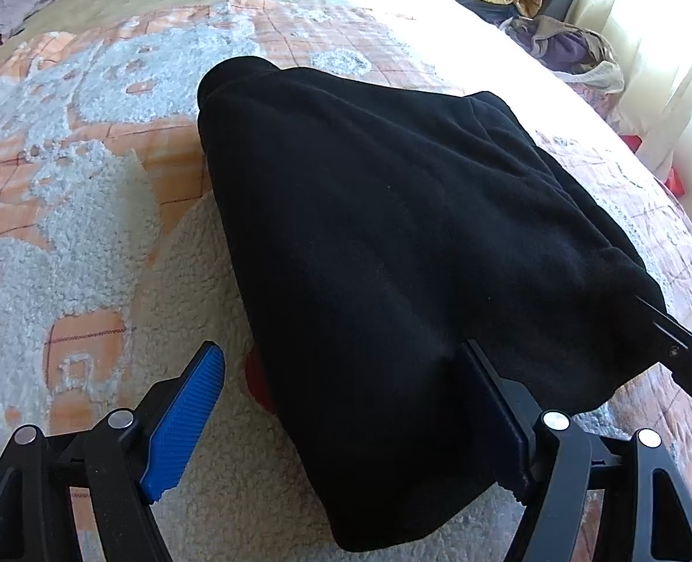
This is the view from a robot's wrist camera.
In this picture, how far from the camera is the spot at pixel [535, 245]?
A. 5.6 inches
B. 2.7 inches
A. 5.6 inches
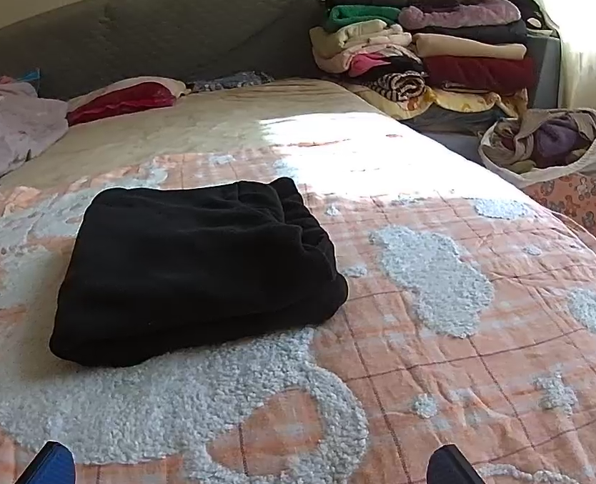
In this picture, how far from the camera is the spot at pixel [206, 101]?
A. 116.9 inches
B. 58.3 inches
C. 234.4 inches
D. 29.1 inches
B. 58.3 inches
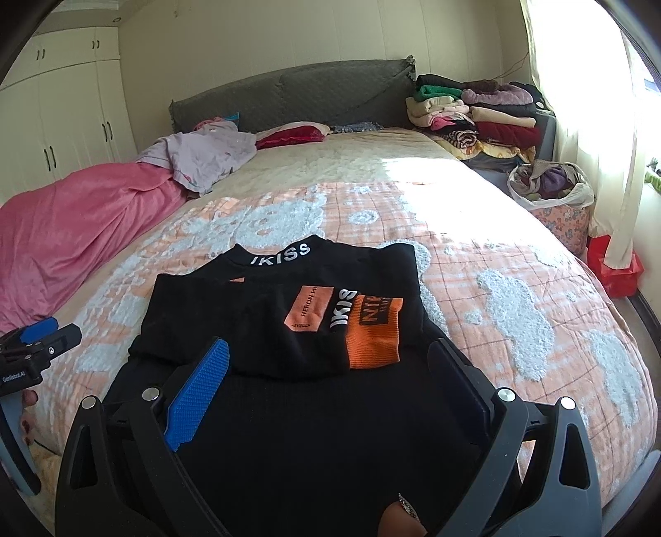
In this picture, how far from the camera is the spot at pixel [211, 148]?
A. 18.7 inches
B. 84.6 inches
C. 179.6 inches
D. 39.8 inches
D. 39.8 inches
